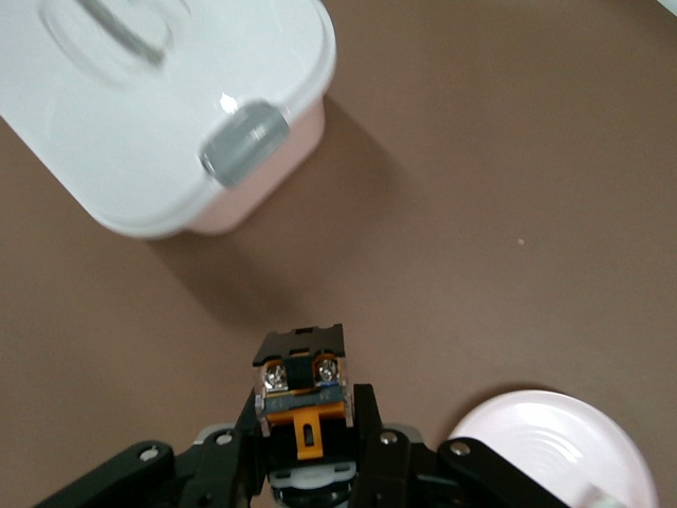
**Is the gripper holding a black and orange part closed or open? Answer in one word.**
Closed

**Distance from camera to the spot at x=304, y=377: does it exceed 5.5 centimetres?**
Yes

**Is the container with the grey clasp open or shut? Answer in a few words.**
Shut, with its lid on

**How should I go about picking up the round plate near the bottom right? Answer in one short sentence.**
Grip it gently by the rim and keep it level as you lift.

